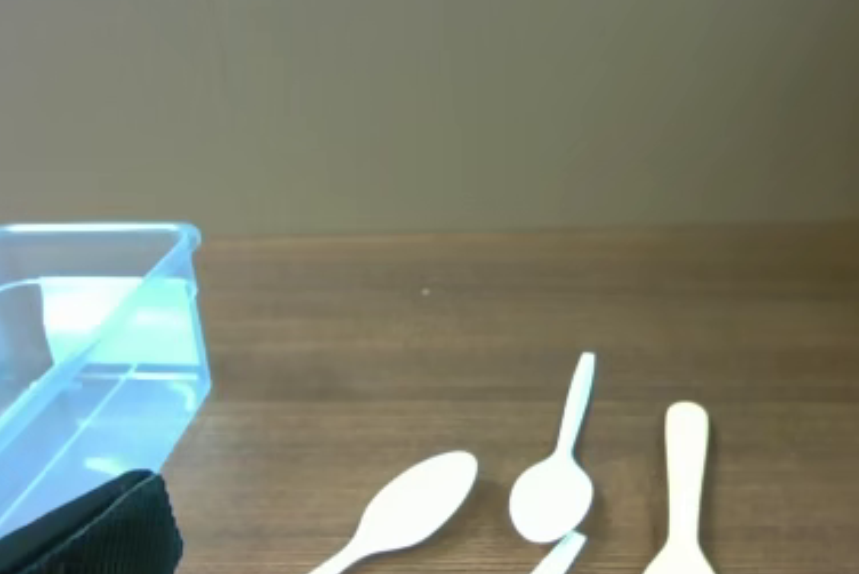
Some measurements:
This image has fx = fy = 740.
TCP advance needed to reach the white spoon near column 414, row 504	191 millimetres.
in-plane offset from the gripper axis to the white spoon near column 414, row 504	56 millimetres to the left / 184 millimetres down.
